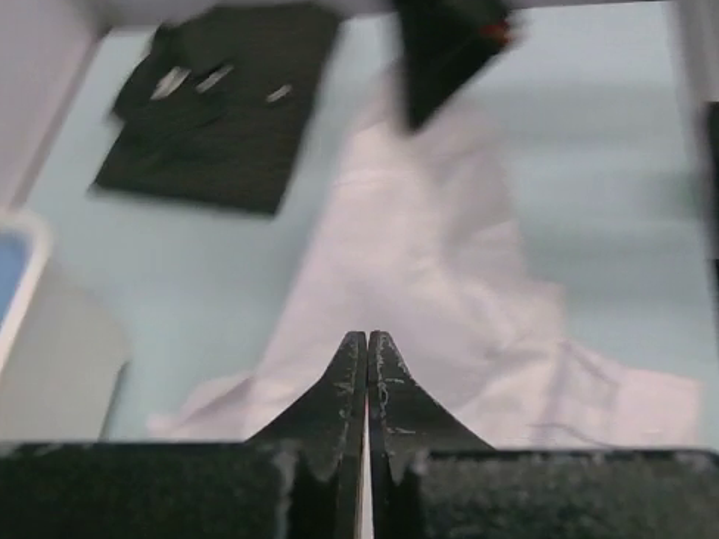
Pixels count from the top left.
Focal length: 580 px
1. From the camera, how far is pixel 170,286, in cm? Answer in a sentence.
Pixel 170,286 sits 55.0 centimetres from the camera.
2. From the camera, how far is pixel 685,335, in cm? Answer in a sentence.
Pixel 685,335 sits 44.4 centimetres from the camera.
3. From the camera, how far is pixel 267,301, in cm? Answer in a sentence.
Pixel 267,301 sits 52.3 centimetres from the camera.
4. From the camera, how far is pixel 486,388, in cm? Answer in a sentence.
Pixel 486,388 sits 43.1 centimetres from the camera.
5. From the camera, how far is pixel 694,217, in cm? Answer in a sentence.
Pixel 694,217 sits 49.1 centimetres from the camera.
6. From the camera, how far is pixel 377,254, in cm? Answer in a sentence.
Pixel 377,254 sits 37.5 centimetres from the camera.
